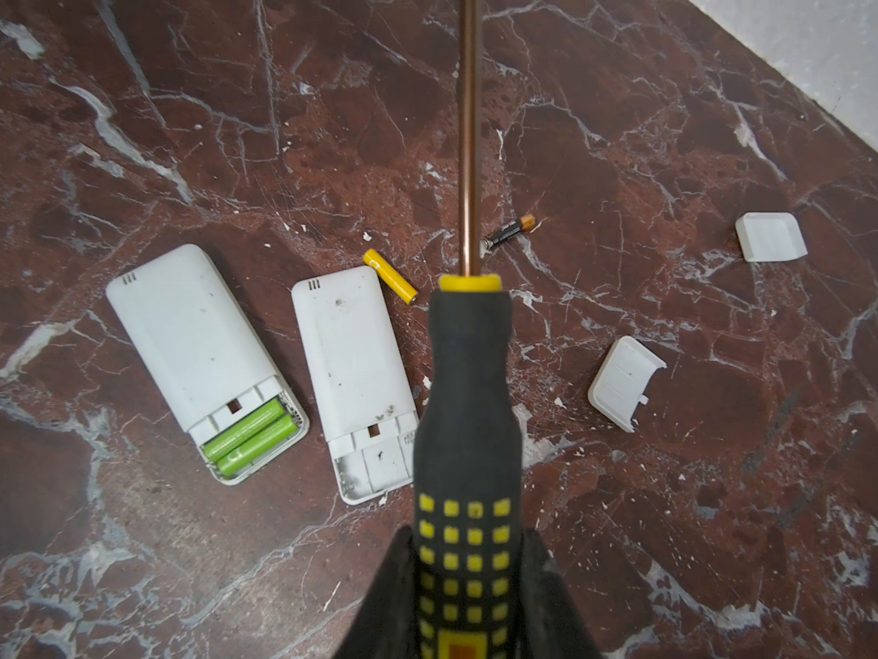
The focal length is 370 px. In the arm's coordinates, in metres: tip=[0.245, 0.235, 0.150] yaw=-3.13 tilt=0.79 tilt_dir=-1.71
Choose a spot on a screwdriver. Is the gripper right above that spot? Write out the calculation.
Screwdriver: at (466, 442)
Where the gripper would land: (457, 544)
Error right in the image ≈ -0.003 m
Error up in the image ≈ 0.022 m
Image right, in the arm's axes = (cos(yaw), sin(yaw)) = (cos(-3.13), sin(-3.13)) = (-1.000, -0.012)
Image up, in the arm's axes = (-sin(yaw), cos(yaw)) = (0.012, -1.000)
Move = error right * image right + error up * image up = -0.003 * (-1.000, -0.012) + 0.022 * (0.012, -1.000) = (0.003, -0.022) m
New position = tip + move = (0.245, 0.235) + (0.003, -0.022) = (0.248, 0.213) m
Distance to move = sqrt(0.003^2 + (-0.022)^2) = 0.022 m
Lined up (within 0.02 m)? 0.022 >= 0.02, so no
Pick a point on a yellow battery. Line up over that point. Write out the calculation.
Yellow battery: at (371, 257)
Where the gripper would land: (457, 544)
Error right in the image ≈ -0.039 m
Error up in the image ≈ 0.139 m
Image right, in the arm's axes = (cos(yaw), sin(yaw)) = (cos(-3.13), sin(-3.13)) = (-1.000, -0.012)
Image up, in the arm's axes = (-sin(yaw), cos(yaw)) = (0.012, -1.000)
Move = error right * image right + error up * image up = -0.039 * (-1.000, -0.012) + 0.139 * (0.012, -1.000) = (0.041, -0.139) m
New position = tip + move = (0.245, 0.235) + (0.041, -0.139) = (0.286, 0.096) m
Distance to move = sqrt(0.041^2 + (-0.139)^2) = 0.145 m
Lined up to begin with (within 0.02 m)? 0.145 >= 0.02, so no
